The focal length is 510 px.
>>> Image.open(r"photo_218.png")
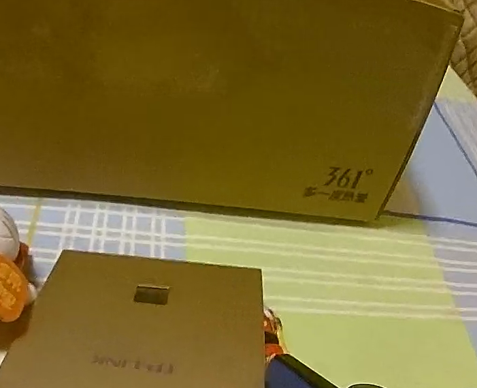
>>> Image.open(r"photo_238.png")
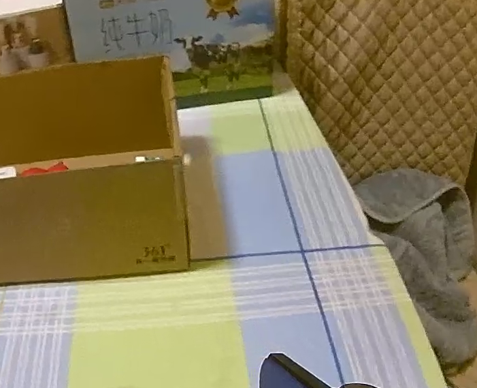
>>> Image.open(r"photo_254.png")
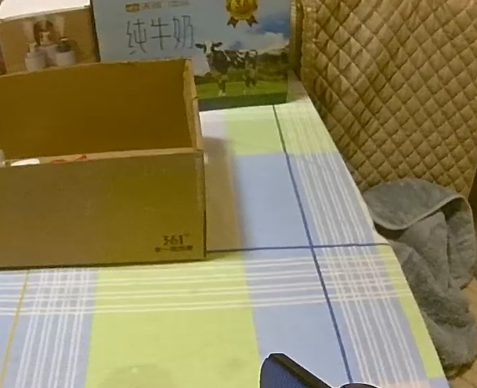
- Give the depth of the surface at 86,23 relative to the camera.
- Around 63.1 cm.
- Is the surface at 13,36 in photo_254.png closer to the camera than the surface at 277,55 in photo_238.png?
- Yes.
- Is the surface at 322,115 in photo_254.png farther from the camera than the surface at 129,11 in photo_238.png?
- Yes.
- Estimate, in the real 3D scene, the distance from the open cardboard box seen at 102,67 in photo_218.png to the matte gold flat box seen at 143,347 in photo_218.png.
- Around 11.3 cm.
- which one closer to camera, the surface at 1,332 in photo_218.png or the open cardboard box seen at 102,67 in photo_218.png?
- The surface at 1,332 in photo_218.png.
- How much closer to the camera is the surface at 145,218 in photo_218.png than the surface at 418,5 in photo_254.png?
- 54.8 cm.
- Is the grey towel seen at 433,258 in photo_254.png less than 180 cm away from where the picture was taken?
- Yes.
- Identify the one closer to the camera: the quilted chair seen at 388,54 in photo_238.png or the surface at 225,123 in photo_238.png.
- The surface at 225,123 in photo_238.png.
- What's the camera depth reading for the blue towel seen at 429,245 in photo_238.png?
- Around 82.9 cm.
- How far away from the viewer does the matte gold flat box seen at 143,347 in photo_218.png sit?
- Around 16.2 cm.
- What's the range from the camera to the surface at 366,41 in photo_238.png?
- Around 79.0 cm.
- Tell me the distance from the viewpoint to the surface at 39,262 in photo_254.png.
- Around 48.0 cm.
